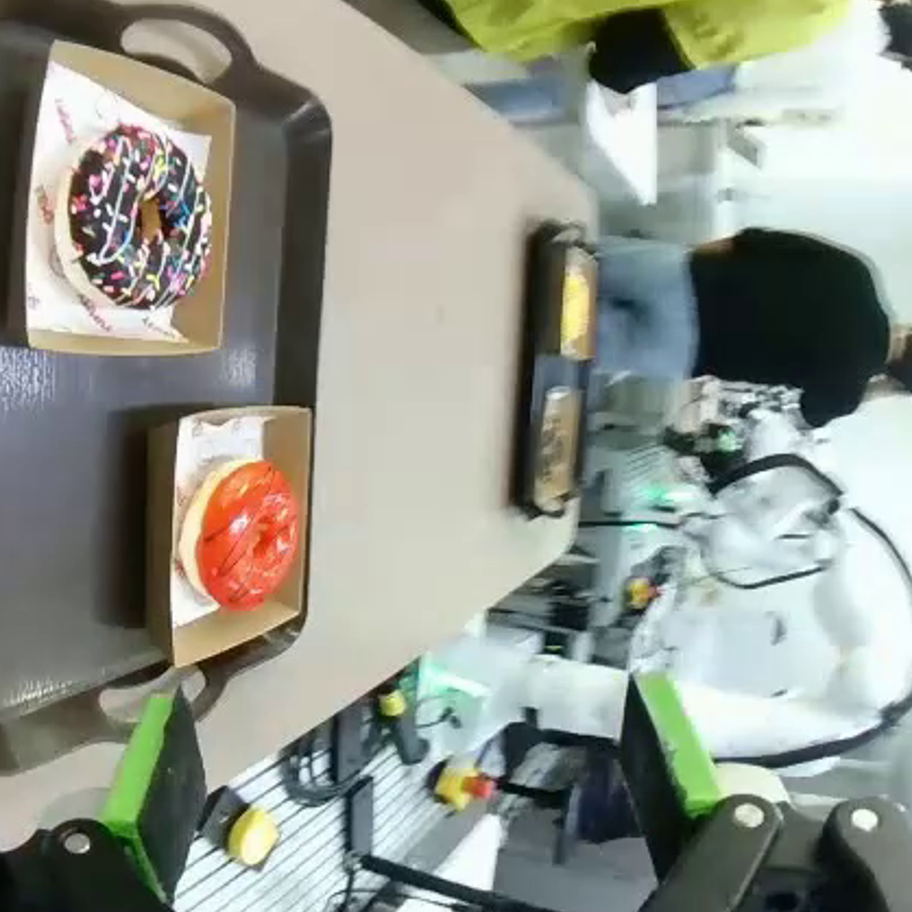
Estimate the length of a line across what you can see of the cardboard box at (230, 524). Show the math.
Physical span ≈ 14.6 cm
Endpoints: (230, 409), (230, 649)
Span in the image = 649 - 409 = 240 px
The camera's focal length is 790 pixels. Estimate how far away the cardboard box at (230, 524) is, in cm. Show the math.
Depth = focal length * physical span / span in the image = 790 * 14.6 / 240 = 48.1 cm
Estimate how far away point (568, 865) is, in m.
3.457
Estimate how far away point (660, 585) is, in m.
2.982
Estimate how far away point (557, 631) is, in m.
2.735
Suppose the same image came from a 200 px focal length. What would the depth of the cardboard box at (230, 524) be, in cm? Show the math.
Depth = focal length * physical span / span in the image = 200 * 14.6 / 240 = 12.2 cm
